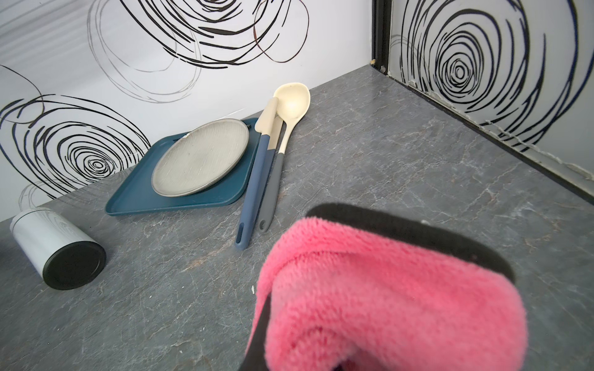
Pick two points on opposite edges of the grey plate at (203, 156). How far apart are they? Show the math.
Actual size: about 20.0 cm
Edges: (154, 190), (246, 126)
Size in pixels = sqrt((246 - 154)^2 + (190 - 126)^2) = 112 px
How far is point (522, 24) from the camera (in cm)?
24.6
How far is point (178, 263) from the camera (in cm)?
28.8
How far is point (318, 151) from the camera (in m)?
0.348
